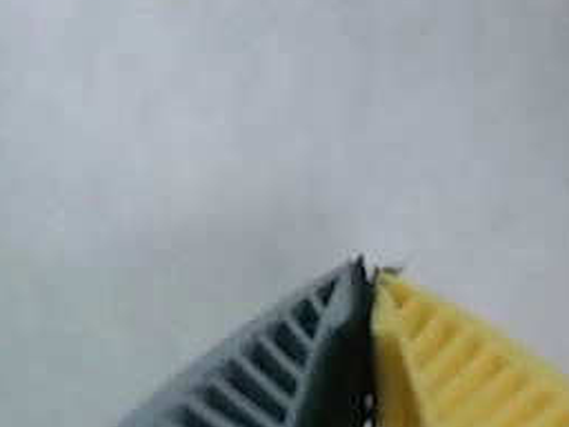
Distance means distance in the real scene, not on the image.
What's the as-the-crow-flies distance from point (76, 368) to point (261, 94)? A rough figure will do.
Going straight from point (76, 368) to point (261, 94) covers 0.05 m.

Which sits closer to the camera, point (487, 352) or point (530, 123), in this frame?
Of point (487, 352) and point (530, 123), the shallower in depth is point (487, 352).

Work out how far point (261, 94) is from the camera's viewpoint. A rough figure will do.
The estimated depth of point (261, 94) from the camera is 0.15 m.

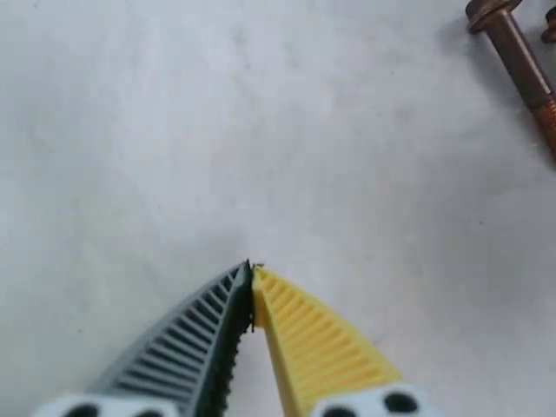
What's the as-the-crow-flies distance from point (478, 56) to point (22, 244)? A rough figure will do.
Going straight from point (478, 56) to point (22, 244) covers 0.19 m.

Work out how far point (53, 93) is from the camera's viewpoint. A rough figure will do.
The estimated depth of point (53, 93) from the camera is 0.16 m.

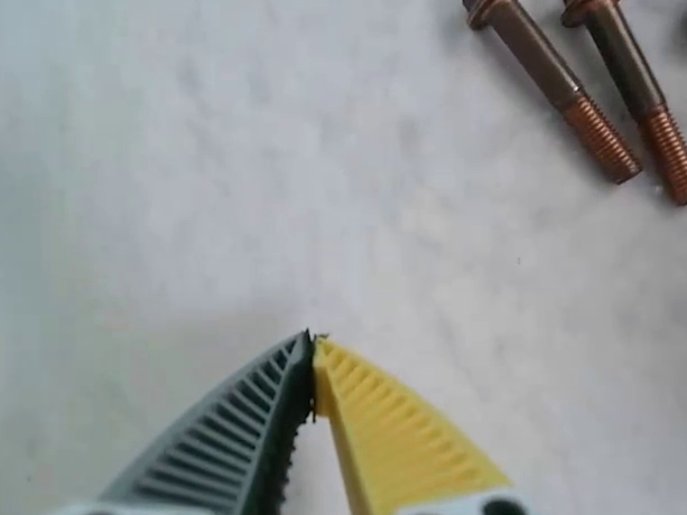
What's the as-the-crow-flies distance from point (42, 494) to point (512, 282)? A rough figure will do.
Going straight from point (42, 494) to point (512, 282) covers 0.15 m.

Work out how far point (100, 105) is from the camera's viewpoint. A rough figure will do.
The estimated depth of point (100, 105) from the camera is 0.17 m.

